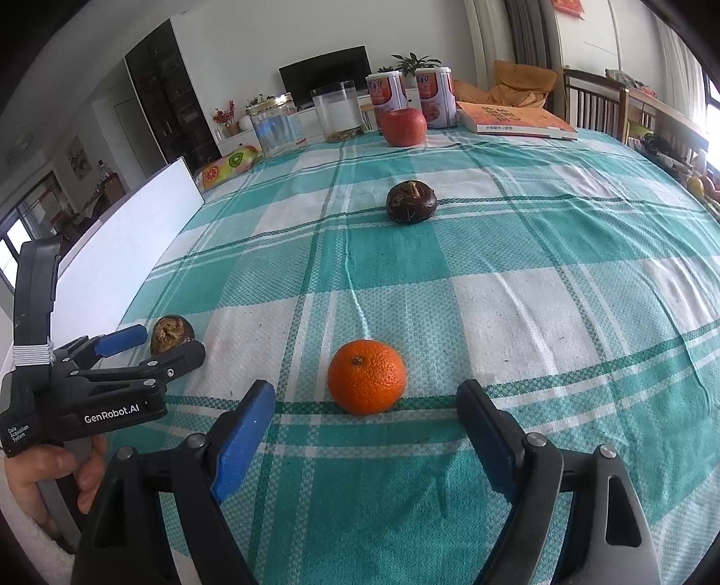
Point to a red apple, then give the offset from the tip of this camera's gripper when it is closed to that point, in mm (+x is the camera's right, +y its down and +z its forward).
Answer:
(404, 126), offset (55, -297, 200)

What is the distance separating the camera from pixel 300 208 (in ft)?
0.924

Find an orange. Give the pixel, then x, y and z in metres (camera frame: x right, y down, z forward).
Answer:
(367, 376), at (0.001, 0.028, 0.113)

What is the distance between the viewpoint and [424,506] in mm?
89

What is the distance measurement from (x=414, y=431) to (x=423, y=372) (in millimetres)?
30

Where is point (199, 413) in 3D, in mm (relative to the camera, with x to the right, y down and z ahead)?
(-100, 63, 137)

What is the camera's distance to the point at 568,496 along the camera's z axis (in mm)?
73

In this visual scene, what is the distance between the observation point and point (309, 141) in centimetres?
46.2

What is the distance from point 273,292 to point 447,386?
13.9cm

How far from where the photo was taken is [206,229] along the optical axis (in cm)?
32.3

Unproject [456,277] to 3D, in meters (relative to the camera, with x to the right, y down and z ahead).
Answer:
(0.058, -0.021, 0.168)

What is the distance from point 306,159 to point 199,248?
0.239 metres

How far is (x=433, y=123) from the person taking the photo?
0.408 meters

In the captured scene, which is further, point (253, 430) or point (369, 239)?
point (369, 239)

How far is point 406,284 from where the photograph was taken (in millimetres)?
173

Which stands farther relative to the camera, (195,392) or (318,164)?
(318,164)

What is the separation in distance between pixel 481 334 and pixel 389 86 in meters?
0.447

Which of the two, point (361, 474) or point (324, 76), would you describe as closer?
point (361, 474)

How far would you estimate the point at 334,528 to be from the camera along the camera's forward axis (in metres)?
0.089
